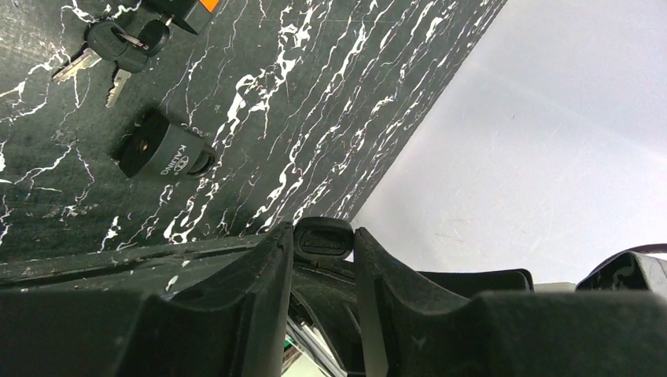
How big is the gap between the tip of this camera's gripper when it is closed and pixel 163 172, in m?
0.198

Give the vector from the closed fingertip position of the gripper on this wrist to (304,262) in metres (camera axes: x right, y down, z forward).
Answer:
(-0.009, 0.017, 0.015)

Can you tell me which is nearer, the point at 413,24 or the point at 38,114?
the point at 38,114

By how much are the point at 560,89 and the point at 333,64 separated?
0.540m

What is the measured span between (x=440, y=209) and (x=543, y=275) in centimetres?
24.2

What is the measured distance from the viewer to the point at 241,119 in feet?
1.164

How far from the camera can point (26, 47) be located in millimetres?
192

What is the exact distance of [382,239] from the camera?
838 millimetres

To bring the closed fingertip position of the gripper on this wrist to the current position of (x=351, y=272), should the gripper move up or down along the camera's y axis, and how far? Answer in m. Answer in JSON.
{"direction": "down", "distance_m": 0.023}

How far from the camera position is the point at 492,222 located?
28.72 inches

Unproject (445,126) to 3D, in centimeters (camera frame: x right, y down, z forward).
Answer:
(27.1, -14.9, 77.7)

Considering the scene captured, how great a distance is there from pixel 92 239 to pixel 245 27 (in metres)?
0.235

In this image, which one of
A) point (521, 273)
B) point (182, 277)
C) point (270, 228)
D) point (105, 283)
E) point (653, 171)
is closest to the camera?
point (521, 273)

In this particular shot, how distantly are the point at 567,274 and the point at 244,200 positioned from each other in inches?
25.35

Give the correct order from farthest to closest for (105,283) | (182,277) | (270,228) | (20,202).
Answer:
(270,228), (182,277), (105,283), (20,202)

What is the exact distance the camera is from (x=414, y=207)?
804 mm

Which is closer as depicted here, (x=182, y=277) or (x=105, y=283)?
(x=105, y=283)

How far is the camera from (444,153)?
0.776 meters

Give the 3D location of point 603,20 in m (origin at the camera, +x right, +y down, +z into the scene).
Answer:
(0.538, -0.334, 0.654)

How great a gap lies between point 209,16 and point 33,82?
115 millimetres

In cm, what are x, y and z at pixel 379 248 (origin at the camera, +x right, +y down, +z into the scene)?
(1.7, 1.9, 11.4)

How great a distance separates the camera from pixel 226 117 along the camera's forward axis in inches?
13.26

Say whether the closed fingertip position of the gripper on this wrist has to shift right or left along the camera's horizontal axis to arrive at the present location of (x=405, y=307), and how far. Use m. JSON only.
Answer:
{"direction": "right", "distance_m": 0.017}

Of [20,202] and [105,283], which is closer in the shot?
[20,202]

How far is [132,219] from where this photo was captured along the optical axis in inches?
12.95

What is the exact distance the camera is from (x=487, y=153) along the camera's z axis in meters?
0.738

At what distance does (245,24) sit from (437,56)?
1.437 feet
